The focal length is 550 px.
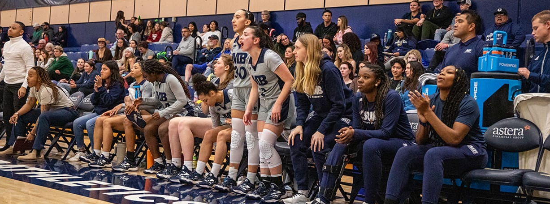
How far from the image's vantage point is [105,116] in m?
6.54

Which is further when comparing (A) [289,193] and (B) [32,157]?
(B) [32,157]

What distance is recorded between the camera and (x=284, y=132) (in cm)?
498

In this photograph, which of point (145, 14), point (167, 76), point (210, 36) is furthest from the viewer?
point (145, 14)

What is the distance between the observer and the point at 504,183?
140 inches

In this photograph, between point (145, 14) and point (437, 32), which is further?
point (145, 14)

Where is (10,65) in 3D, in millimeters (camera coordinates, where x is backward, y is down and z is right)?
(-7383, -483, -3545)

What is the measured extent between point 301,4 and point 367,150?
8.29m

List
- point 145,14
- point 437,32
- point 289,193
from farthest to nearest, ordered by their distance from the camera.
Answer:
1. point 145,14
2. point 437,32
3. point 289,193

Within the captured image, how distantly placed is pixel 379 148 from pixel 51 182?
119 inches

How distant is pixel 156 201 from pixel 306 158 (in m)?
1.22

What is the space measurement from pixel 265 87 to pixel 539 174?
88.4 inches

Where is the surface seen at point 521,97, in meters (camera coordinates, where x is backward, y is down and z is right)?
(-4.10, -0.03, 1.83)

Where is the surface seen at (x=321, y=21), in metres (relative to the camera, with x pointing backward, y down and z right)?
(-11.31, -1.65, 0.95)

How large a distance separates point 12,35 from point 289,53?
403 centimetres

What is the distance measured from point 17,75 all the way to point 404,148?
18.4 ft

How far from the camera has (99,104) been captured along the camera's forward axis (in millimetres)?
6906

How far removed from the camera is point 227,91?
18.0ft

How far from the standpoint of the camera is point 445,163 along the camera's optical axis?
3.64 metres

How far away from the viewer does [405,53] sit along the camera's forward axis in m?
8.18

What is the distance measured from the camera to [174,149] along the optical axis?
5.71 m

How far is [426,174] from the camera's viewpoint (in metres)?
3.58

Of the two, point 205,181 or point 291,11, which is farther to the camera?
point 291,11
